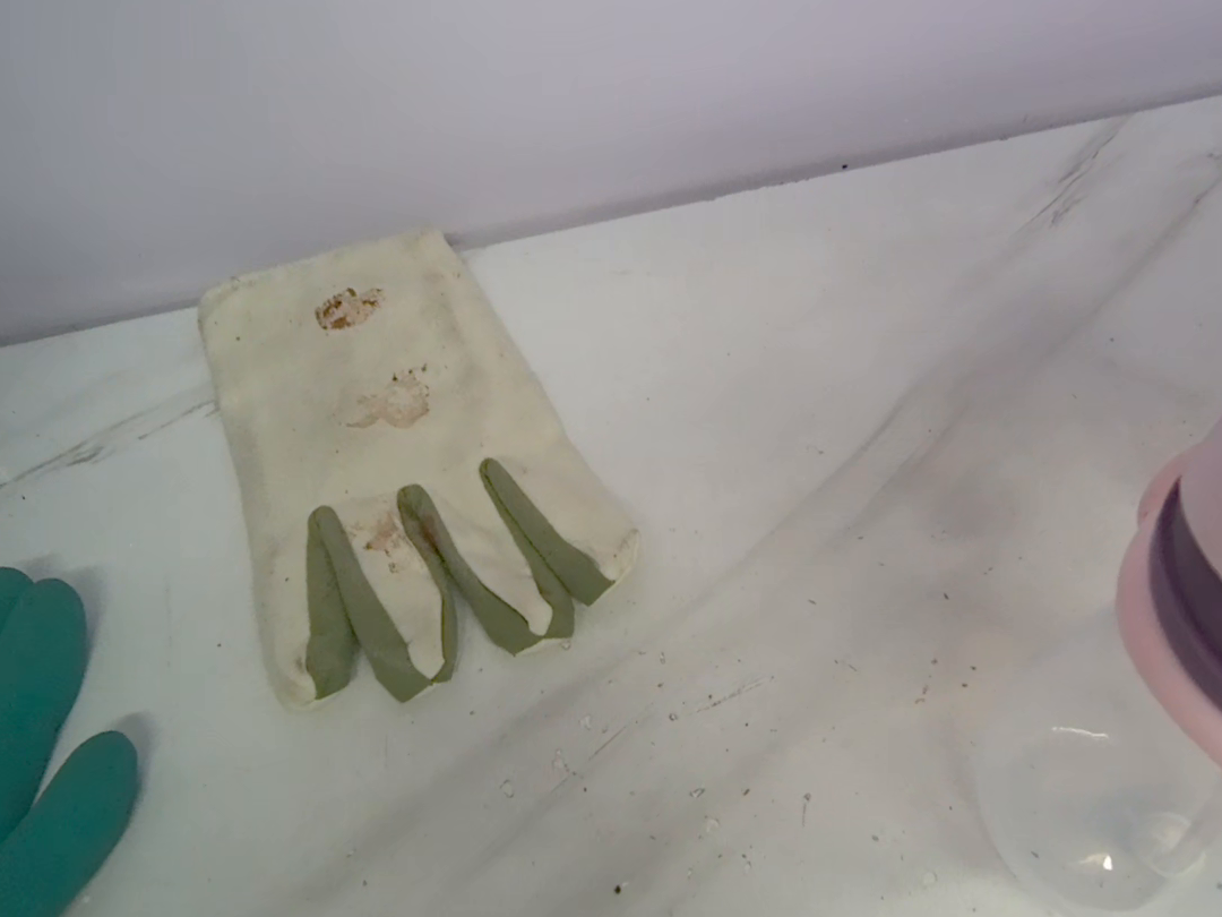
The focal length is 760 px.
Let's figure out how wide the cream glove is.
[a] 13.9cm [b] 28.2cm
a
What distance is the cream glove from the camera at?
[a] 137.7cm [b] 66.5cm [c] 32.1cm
c
